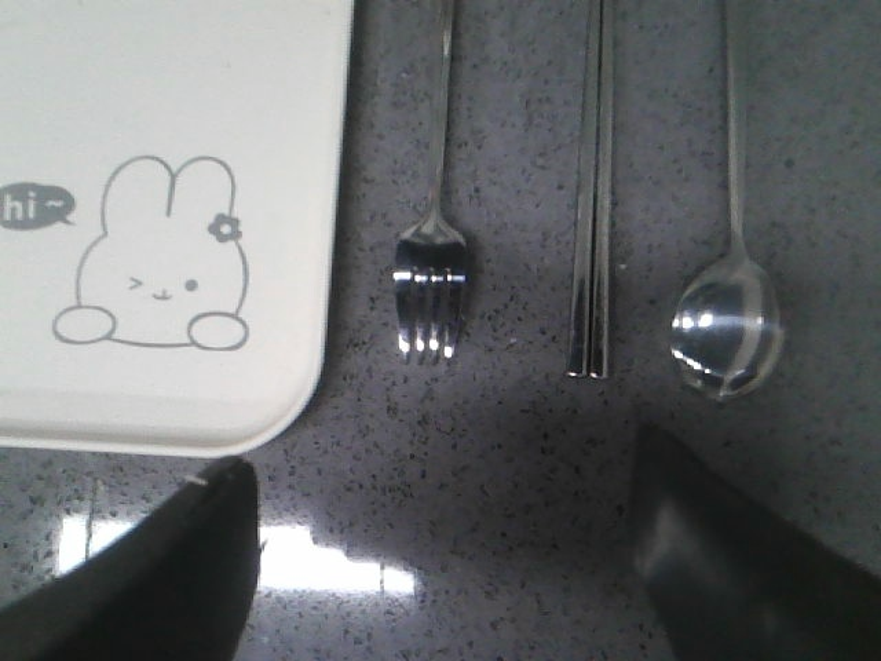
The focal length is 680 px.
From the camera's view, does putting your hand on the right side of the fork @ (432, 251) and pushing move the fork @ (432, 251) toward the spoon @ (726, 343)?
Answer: no
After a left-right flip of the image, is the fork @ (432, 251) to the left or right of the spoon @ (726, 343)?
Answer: right
